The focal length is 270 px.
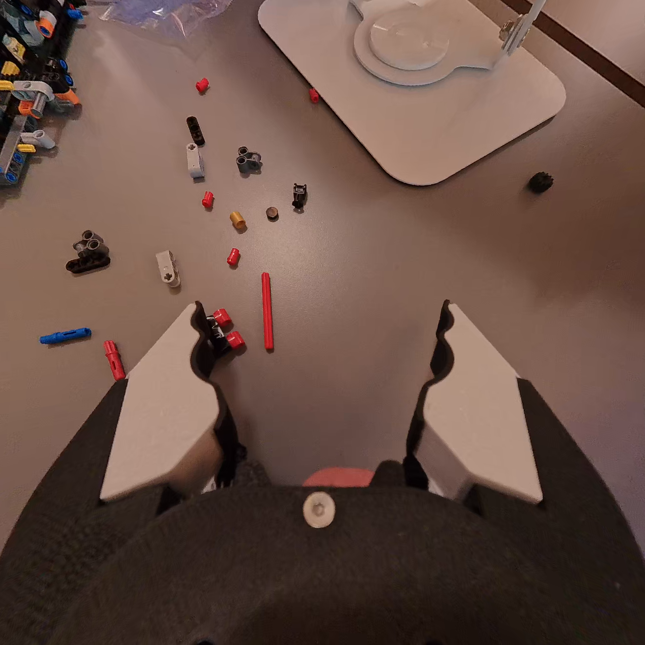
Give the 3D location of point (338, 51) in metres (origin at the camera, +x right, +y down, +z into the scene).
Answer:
(0.013, -0.220, 0.219)

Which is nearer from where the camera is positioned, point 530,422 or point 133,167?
point 530,422

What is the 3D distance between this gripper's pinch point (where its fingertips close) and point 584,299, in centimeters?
16.5

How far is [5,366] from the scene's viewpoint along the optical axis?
0.153 meters

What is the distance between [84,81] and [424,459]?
0.337 meters

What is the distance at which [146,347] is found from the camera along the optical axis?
15.8cm

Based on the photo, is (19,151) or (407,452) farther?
(19,151)

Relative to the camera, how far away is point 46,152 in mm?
192

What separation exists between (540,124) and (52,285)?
355 millimetres

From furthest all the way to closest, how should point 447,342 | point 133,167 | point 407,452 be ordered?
point 133,167 > point 407,452 > point 447,342

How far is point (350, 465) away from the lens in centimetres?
14.4

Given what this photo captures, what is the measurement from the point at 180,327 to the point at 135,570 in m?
0.077

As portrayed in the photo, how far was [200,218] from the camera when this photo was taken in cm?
18.1

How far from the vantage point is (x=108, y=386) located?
15.2 centimetres

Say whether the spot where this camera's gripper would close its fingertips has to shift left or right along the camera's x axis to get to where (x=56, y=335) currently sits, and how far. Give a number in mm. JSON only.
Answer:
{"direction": "left", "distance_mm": 150}

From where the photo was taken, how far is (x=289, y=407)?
5.94 inches

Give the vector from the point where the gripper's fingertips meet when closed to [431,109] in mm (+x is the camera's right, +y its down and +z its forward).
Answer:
(82, -146, 53)

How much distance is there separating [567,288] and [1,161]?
0.373 meters

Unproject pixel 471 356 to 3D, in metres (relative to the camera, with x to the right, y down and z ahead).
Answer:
(0.051, 0.011, 0.092)

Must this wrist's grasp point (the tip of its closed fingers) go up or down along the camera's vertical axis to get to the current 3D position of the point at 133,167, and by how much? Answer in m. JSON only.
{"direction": "up", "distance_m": 0.094}

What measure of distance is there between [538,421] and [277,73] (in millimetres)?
284

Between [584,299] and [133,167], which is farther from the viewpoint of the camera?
[133,167]

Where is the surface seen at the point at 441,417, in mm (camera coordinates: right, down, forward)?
(31, 25, 71)

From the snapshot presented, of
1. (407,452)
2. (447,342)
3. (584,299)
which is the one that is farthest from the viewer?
(584,299)

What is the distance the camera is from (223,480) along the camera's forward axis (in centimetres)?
14.0

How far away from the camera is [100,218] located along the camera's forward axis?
17.9cm

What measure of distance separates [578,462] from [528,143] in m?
0.237
